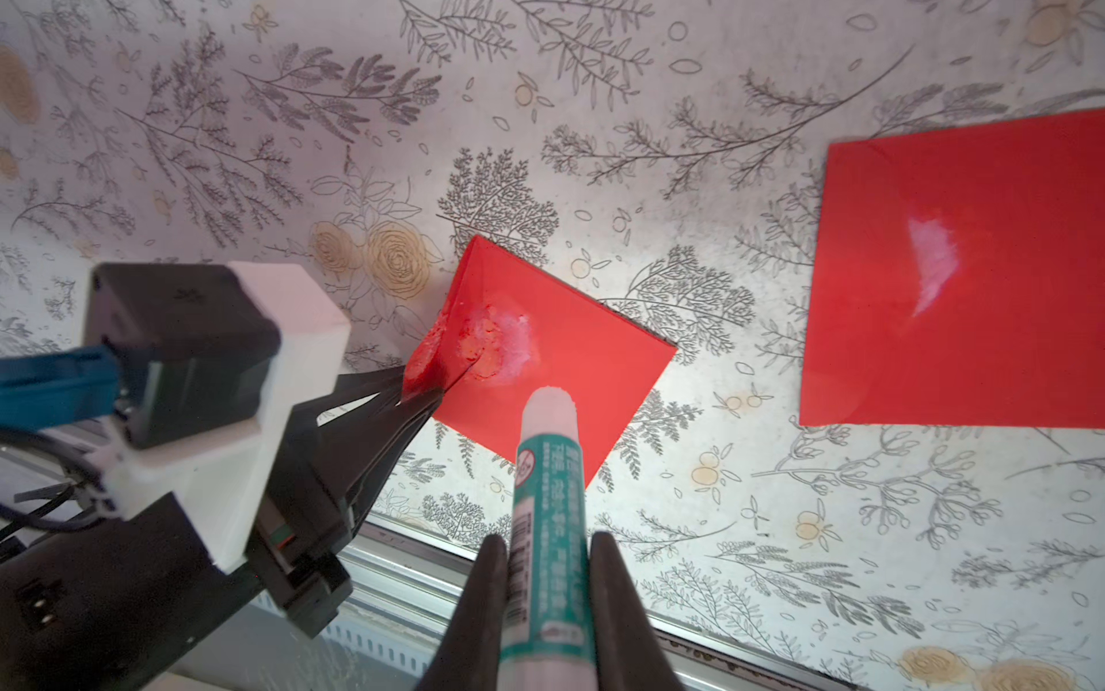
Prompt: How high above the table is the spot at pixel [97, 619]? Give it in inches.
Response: 5 inches.

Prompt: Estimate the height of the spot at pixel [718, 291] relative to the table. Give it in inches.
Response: 0 inches.

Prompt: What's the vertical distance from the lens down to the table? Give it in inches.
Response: 7 inches.

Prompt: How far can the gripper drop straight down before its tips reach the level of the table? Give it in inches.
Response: 4 inches.

